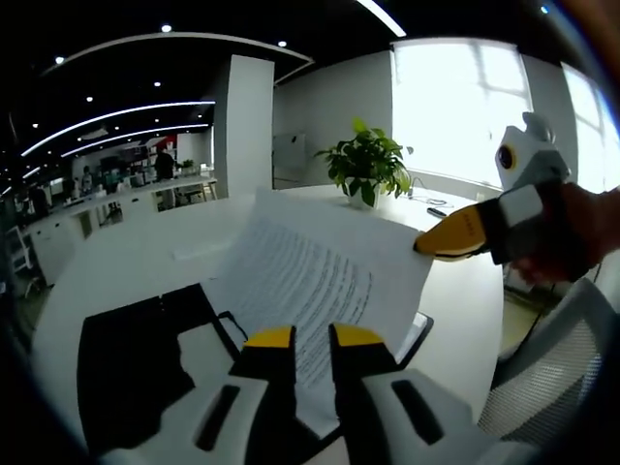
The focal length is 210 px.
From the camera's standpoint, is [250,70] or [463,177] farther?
[250,70]

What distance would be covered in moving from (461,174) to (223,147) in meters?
2.996

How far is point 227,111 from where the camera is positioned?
2227 mm

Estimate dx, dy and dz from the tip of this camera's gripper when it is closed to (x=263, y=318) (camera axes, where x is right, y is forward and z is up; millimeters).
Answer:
(-64, 118, -48)

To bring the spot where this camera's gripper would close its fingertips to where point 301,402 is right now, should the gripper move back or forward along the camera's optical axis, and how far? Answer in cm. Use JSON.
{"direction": "forward", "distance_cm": 2.3}

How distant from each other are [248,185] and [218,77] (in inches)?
77.21

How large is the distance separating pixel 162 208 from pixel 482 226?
4561 mm

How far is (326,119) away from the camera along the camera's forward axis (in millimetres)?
2812

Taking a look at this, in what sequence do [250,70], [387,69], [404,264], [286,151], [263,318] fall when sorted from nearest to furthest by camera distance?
[404,264] → [263,318] → [387,69] → [250,70] → [286,151]

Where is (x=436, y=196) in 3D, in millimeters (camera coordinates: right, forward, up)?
(932, 1315, 274)

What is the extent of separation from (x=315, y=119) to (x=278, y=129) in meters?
0.988

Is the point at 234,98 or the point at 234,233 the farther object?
the point at 234,98

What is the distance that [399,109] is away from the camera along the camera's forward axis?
79.27 inches

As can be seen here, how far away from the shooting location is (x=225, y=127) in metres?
2.336

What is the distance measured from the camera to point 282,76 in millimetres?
3126

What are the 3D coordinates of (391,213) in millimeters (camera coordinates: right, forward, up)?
(326, 792, 78)

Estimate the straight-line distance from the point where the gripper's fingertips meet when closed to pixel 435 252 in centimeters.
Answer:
8.9

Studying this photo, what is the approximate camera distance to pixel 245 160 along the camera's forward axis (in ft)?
8.731

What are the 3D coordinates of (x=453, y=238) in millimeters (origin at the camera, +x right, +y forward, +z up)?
(89, 106, -4)

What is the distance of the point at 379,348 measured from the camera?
0.082m

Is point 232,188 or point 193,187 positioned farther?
point 193,187

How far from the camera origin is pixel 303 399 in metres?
0.142

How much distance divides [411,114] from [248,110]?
216.3cm

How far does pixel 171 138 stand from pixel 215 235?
6752 millimetres

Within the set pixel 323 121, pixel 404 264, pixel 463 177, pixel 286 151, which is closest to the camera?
pixel 404 264

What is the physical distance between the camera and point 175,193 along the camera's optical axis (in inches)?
138.47

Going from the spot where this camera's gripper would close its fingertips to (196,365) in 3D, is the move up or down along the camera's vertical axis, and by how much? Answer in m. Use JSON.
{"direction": "down", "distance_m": 0.091}
